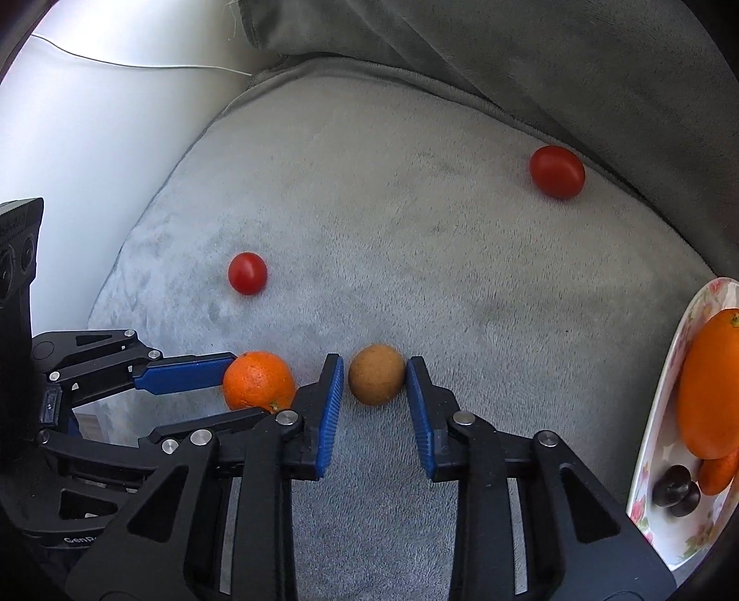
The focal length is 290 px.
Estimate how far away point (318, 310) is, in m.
0.149
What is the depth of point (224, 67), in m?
0.222
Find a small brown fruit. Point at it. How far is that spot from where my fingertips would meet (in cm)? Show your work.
Where the fingertips would meet: pixel (373, 370), depth ≈ 12.9 cm
Small brown fruit: pixel (378, 368), depth ≈ 11.4 cm
Ahead = object depth − fingertip depth = 11.4 − 12.9 = -1.5 cm
Right of the fingertips ≈ 0.2 cm
Down from the fingertips ≈ -0.5 cm
Straight-line distance = √(ahead² + right² + down²) = √((-1.5)² + 0.2² + (-0.5)²) = 1.6 cm
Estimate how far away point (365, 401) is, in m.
0.115
